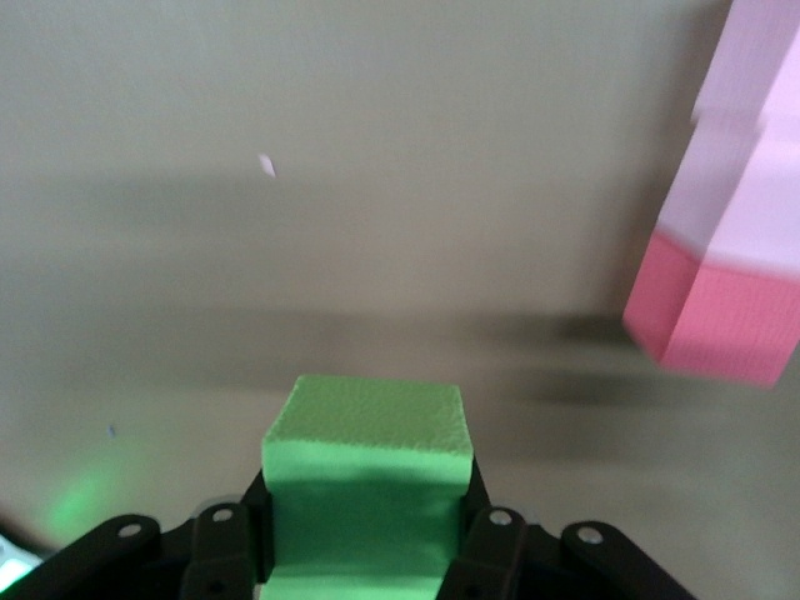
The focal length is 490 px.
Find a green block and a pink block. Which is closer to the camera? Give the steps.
Green block: pixel (368, 456), depth ≈ 12.1 cm
Pink block: pixel (709, 319), depth ≈ 23.4 cm
Comparison: 12.1 < 23.4
Closer: green block
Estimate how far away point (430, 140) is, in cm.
26.8
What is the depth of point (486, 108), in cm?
25.8
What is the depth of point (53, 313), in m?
0.339
